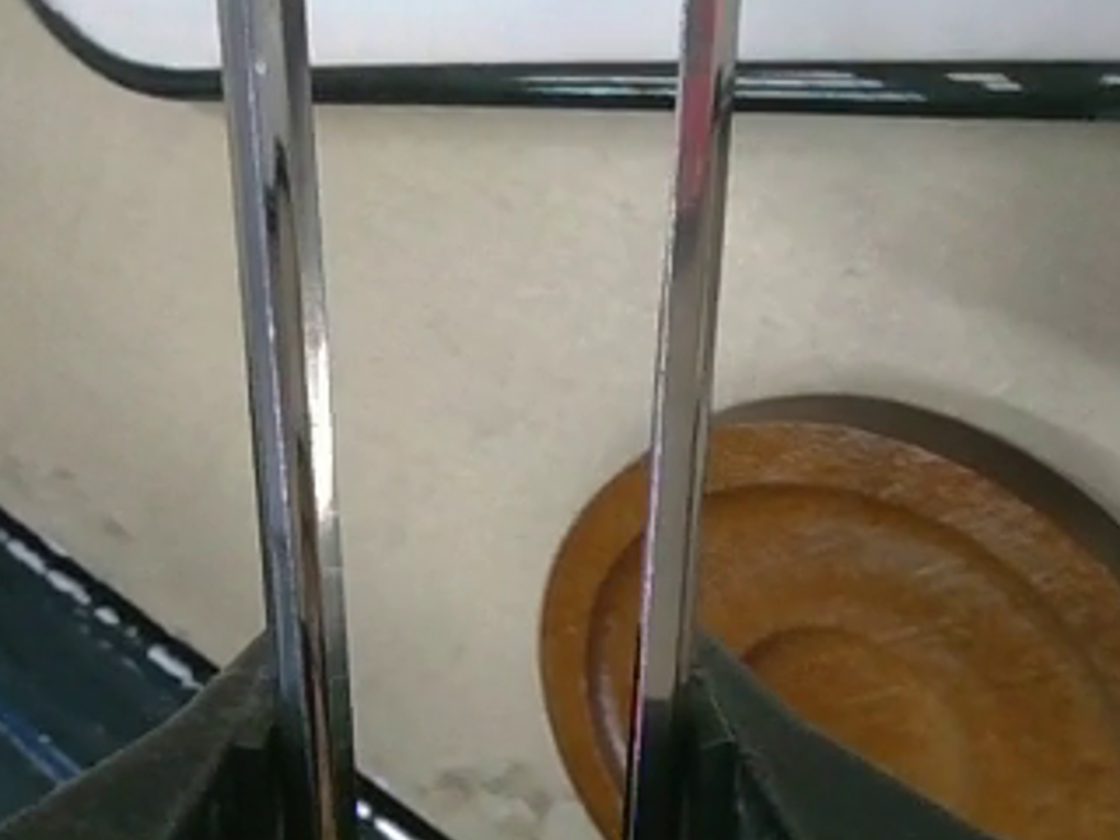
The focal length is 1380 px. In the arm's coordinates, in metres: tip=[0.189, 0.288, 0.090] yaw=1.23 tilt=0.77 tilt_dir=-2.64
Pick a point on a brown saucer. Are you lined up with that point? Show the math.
Brown saucer: pixel (904, 572)
Where the gripper would land, going straight down: (758, 444)
Offset right in the image ≈ 0.022 m
Offset up in the image ≈ -0.015 m
Image right, in the arm's axes = (cos(yaw), sin(yaw)) = (cos(1.23), sin(1.23)) = (0.334, 0.942)
Image up, in the arm's axes = (-sin(yaw), cos(yaw)) = (-0.942, 0.334)
Move = offset right · image right + offset up · image up = 0.022 · (0.334, 0.942) + (-0.015) · (-0.942, 0.334) = (0.021, 0.016) m
New position = tip + move = (0.189, 0.288) + (0.021, 0.016) = (0.210, 0.304) m
Length of the move = √(0.021² + 0.016²) = 0.026 m
Lined up (within 0.02 m)? 0.026 ≥ 0.02, so no
